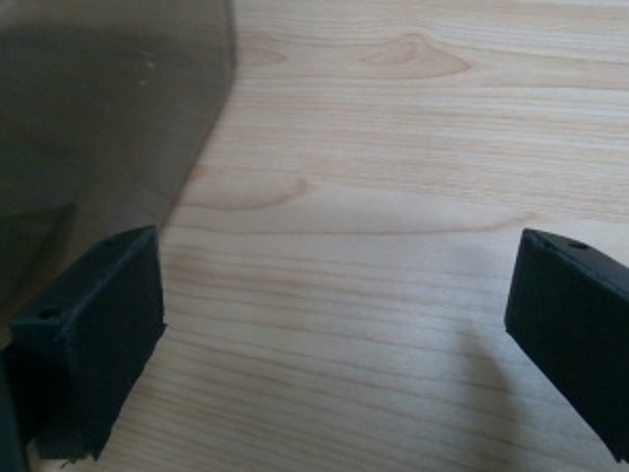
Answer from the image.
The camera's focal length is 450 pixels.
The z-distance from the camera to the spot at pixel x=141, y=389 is 109 mm.
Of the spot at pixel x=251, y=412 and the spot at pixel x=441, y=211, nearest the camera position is the spot at pixel x=251, y=412.
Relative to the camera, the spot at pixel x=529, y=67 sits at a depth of 162 mm.
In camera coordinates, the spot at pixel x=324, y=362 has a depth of 111 mm.
